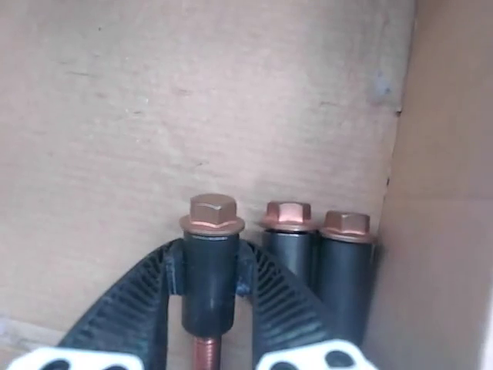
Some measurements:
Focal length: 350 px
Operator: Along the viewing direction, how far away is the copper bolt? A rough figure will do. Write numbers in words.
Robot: One hundred twelve millimetres
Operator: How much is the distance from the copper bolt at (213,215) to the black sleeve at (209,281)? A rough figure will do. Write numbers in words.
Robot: Twenty-two millimetres
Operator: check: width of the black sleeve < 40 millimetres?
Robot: Yes
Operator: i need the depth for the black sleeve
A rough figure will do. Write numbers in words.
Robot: One hundred fourteen millimetres
